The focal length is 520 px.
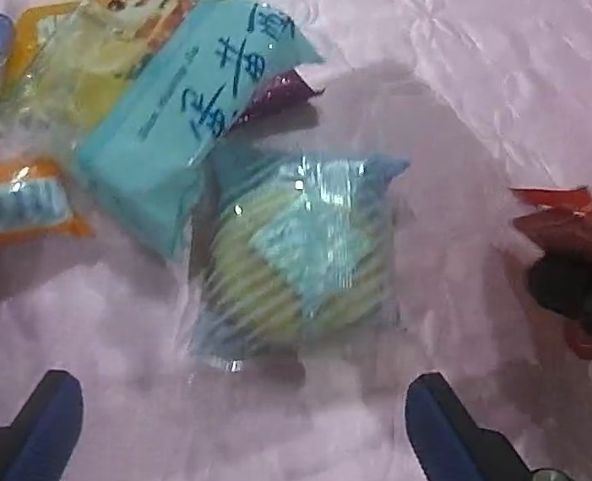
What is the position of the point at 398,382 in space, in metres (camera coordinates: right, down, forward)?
(0.033, 0.045, 0.159)

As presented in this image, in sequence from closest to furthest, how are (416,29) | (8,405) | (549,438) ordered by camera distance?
(8,405) < (549,438) < (416,29)

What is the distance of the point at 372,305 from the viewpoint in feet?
0.49

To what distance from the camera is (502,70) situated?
22.6cm

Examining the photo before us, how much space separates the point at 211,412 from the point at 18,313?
0.07 meters

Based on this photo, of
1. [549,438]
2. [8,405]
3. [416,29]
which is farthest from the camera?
[416,29]

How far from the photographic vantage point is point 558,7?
0.26m

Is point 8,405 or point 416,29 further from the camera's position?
point 416,29

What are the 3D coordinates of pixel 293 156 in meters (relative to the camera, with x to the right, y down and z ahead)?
(-0.001, -0.027, 0.168)

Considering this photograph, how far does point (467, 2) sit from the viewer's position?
242 mm

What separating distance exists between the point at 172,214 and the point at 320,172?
49mm

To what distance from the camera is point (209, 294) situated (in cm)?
15.6

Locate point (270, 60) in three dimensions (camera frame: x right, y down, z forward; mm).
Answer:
(-7, -54, 150)

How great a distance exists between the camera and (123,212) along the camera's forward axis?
0.14 metres

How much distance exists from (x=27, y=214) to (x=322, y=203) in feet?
0.29

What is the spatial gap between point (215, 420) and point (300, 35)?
12.1 centimetres

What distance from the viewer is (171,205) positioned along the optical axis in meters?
0.14

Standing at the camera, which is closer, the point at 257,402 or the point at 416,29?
the point at 257,402

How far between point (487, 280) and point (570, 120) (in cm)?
10.5

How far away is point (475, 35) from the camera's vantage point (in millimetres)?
232

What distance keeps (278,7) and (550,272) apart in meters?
0.16

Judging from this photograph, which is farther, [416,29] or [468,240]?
[416,29]

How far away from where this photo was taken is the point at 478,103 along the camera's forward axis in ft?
0.70
